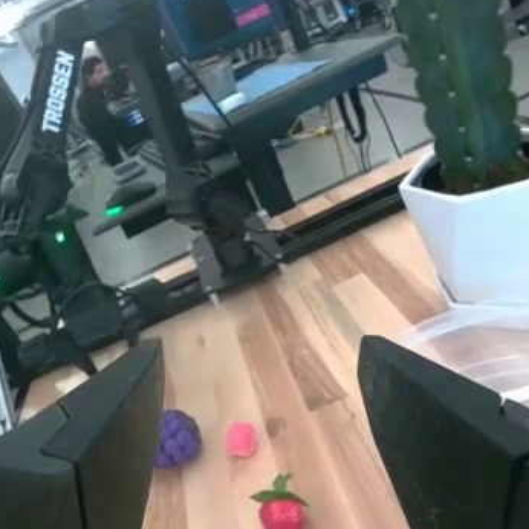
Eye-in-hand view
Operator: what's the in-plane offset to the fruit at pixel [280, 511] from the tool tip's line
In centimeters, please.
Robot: The move is 3.6 centimetres right and 23.3 centimetres down.
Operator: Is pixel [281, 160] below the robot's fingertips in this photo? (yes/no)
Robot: No.
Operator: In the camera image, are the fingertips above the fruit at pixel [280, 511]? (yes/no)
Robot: Yes.
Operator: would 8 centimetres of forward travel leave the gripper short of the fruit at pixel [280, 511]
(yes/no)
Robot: yes
